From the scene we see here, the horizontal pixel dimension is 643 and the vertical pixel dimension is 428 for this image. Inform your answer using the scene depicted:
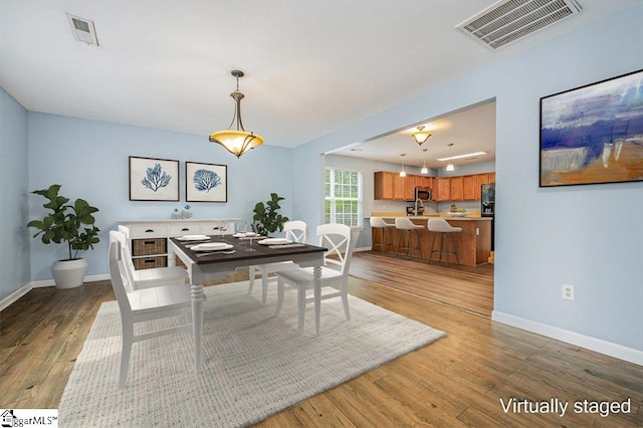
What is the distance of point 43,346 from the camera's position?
2084 mm

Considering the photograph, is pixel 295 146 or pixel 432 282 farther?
pixel 295 146

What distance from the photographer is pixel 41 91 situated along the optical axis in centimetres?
315

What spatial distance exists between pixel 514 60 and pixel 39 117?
588cm

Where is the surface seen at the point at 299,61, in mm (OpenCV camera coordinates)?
(-203, -1430, 2535)

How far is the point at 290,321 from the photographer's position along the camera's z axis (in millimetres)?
2549

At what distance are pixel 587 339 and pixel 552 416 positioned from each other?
107 cm

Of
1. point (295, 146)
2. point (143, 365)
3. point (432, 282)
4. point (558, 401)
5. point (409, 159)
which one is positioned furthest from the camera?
point (409, 159)

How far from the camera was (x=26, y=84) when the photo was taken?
2.97 m

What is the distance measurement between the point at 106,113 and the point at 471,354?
517cm

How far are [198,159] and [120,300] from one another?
389cm

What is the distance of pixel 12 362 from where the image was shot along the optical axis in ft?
6.12

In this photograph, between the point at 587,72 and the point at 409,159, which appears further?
the point at 409,159

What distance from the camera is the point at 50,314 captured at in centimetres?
273

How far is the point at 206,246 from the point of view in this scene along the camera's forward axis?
212cm

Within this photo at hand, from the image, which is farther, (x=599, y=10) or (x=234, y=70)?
(x=234, y=70)

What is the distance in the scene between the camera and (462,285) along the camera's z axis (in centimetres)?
378

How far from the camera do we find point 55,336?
7.41ft

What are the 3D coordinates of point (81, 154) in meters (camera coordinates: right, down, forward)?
(-3.61, -0.90, 4.06)

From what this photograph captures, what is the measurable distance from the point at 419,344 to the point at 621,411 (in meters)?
1.06

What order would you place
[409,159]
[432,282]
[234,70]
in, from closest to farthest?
1. [234,70]
2. [432,282]
3. [409,159]

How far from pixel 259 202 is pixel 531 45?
4629 millimetres

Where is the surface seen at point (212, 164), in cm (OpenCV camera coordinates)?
(-206, -94, 510)
